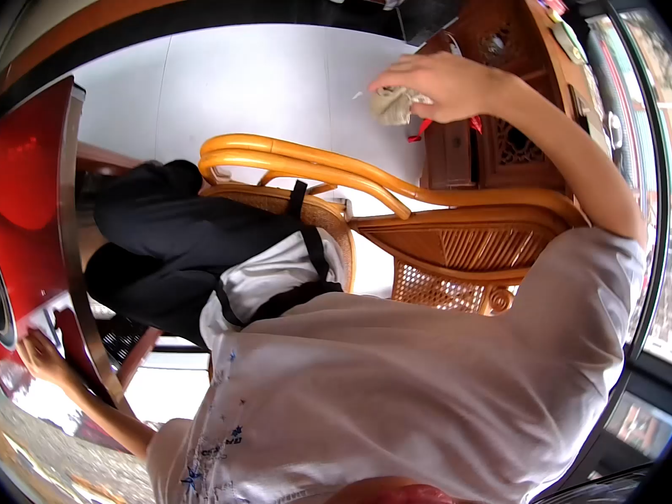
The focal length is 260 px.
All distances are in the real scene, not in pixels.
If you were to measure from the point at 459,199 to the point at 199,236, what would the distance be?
47.7 centimetres

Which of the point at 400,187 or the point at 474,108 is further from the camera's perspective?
the point at 400,187

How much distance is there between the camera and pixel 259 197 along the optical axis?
0.603 m

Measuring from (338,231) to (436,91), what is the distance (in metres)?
0.482

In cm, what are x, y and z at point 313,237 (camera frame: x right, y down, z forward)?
(-4.3, -2.7, 48.2)

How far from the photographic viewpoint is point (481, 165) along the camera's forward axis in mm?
707

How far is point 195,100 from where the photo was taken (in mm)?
822

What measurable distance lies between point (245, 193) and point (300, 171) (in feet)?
0.793

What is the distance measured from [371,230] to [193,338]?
0.495m

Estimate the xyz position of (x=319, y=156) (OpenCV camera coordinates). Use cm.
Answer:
(-2.7, -15.6, 40.4)

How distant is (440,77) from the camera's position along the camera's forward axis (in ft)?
0.702

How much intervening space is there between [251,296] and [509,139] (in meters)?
0.804

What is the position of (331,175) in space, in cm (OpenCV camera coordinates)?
(-0.7, -12.9, 42.3)

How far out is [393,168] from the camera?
44.17 inches

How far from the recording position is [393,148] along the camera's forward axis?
111.0 centimetres

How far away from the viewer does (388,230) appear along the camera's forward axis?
0.578m

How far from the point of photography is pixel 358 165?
0.427 m

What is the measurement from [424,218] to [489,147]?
0.459m

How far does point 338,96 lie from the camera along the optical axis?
1.022 m
